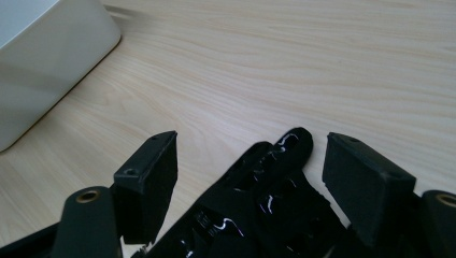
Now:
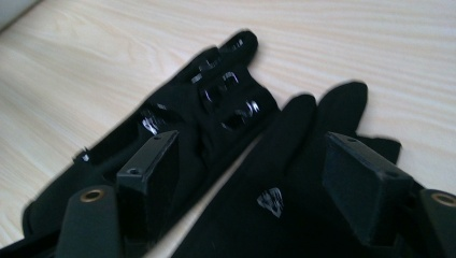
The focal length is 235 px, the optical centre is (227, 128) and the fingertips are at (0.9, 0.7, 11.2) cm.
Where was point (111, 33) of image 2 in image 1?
[157, 111]
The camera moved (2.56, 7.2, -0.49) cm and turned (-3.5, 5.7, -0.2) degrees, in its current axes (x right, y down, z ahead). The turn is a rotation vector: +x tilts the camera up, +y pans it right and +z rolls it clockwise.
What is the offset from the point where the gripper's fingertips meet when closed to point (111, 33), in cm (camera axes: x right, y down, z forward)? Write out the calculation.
In image 1: (157, 111)
Lens distortion: small
Corrected for the turn = (157, 111) rotated by (3.5, -5.7, 0.2) degrees = (130, 95)
Parallax in y = 95 - 33 = 62 px
Pixels from centre = 95 - 128 = -33 px
Depth = (focal length * move down - pixels from centre * move ahead) / parallax = (235 * 7.2 - (-33) * (-0.49)) / 62 = (1692 - 16.17) / 62 = 1675.83 / 62 = 27.0 cm
Right of the camera: about -13.6 cm
Down from the camera: about -11.0 cm
From the fingertips = (right, down, depth) - fingertips = (-13.6, -11.0, 27.0) - (0.9, 0.7, 11.2) = (-14.5, -11.7, 15.8) cm
Would the fingertips close on that exact spot? no
